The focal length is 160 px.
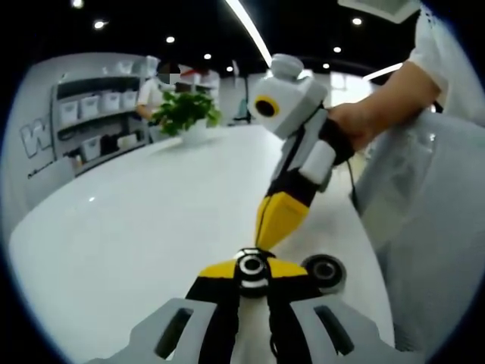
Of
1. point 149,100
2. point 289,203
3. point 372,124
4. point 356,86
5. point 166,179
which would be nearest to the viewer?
point 289,203

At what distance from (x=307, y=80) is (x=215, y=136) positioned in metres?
0.954

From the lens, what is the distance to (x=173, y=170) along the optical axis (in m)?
0.421

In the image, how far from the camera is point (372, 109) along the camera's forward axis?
0.447 ft

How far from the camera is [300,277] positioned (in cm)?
7.9

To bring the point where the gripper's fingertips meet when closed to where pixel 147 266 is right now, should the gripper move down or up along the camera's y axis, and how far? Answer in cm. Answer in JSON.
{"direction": "down", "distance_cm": 2.7}

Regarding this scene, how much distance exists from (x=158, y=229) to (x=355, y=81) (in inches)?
227.07

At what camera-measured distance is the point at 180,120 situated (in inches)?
26.42

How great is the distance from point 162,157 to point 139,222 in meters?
0.476

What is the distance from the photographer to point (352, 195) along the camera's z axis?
0.791ft

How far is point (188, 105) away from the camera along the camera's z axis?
644 millimetres

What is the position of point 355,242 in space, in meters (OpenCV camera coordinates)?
(0.127, 0.065, 0.151)

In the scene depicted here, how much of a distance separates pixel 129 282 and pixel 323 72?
18.500ft

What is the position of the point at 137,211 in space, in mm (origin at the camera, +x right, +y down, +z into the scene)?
(-194, 42, 233)

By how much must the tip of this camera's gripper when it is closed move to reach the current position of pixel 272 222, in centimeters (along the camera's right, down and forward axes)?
(1.5, -3.3, 0.0)

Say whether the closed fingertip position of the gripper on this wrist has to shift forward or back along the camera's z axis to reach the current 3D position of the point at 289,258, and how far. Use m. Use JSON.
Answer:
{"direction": "forward", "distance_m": 0.029}

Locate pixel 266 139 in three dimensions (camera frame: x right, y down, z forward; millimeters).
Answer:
(100, -252, 821)

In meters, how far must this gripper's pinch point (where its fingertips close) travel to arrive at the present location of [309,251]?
0.072

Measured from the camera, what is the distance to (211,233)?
0.186 metres

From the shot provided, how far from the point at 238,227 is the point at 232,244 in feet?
0.101

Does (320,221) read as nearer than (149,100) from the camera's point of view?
Yes

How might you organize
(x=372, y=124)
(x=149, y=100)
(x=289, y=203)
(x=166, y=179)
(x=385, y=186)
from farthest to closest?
(x=149, y=100)
(x=166, y=179)
(x=385, y=186)
(x=372, y=124)
(x=289, y=203)

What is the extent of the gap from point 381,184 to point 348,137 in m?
0.113

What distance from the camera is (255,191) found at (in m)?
0.282

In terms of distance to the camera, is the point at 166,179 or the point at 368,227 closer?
the point at 368,227

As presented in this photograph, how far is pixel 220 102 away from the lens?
4.597 meters

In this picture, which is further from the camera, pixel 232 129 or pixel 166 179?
pixel 232 129
